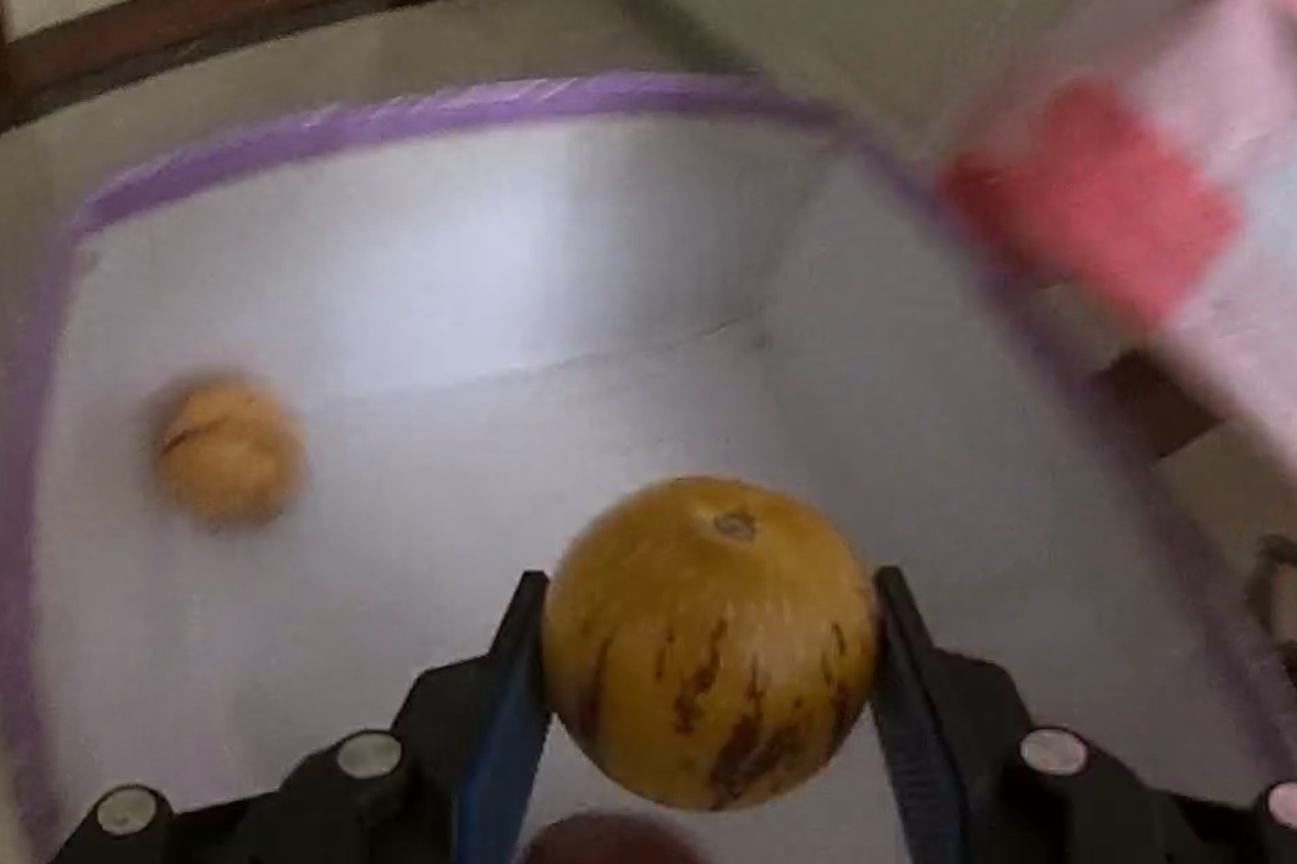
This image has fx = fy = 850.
Operator: How much jaw opening does the round yellow brown-streaked melon located at <707, 619> require? Reply in plain English.
Robot: Maybe 1.6 in.
